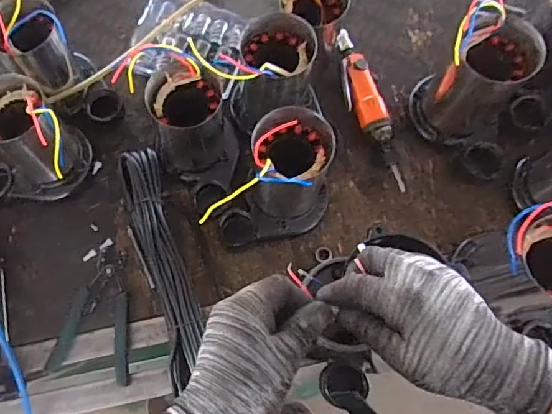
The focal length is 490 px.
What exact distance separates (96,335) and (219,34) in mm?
496

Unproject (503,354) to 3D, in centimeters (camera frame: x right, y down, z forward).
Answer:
(15.5, 10.4, 37.3)

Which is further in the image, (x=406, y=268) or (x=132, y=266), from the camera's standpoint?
(x=132, y=266)

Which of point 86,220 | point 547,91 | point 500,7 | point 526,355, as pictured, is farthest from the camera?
point 547,91

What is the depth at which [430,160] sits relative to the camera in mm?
747

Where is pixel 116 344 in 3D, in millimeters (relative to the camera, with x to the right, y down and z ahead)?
(-215, 184, 631)

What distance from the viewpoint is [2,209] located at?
2.202 feet

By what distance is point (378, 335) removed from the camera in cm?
39.8

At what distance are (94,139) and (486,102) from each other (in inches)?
21.60

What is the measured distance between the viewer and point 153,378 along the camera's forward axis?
640 mm

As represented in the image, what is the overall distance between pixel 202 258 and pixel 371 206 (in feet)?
0.83

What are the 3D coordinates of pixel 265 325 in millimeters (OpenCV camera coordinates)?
(-10, 94, 391)

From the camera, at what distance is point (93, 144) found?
71.5cm

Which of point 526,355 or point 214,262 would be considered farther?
point 214,262

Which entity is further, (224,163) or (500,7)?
(224,163)

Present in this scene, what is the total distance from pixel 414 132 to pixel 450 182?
8.6 cm

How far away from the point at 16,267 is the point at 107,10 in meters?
0.45

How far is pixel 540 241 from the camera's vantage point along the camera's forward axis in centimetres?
58.6

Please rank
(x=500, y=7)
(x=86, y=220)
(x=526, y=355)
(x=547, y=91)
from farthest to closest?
(x=547, y=91), (x=86, y=220), (x=500, y=7), (x=526, y=355)

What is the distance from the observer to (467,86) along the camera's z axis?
27.00 inches

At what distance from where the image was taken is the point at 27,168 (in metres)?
0.66

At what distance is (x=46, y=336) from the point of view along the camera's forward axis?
62.6 cm

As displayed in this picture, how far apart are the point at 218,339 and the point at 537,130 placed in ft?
1.98
